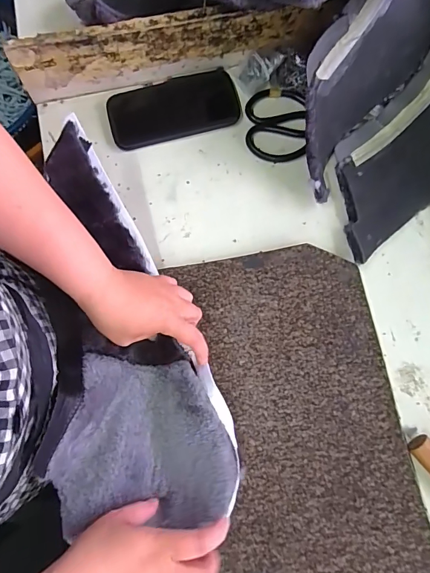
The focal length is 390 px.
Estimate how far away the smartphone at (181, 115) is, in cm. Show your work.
Opposite edges: (109, 124), (237, 93)
Physical size across the view ≈ 17.9 cm
Apparent size = √((237 - 109)² + (124 - 93)²) = 132 px
Depth = focal length · physical size / apparent size = 390 · 17.9 / 132 = 52.9 cm
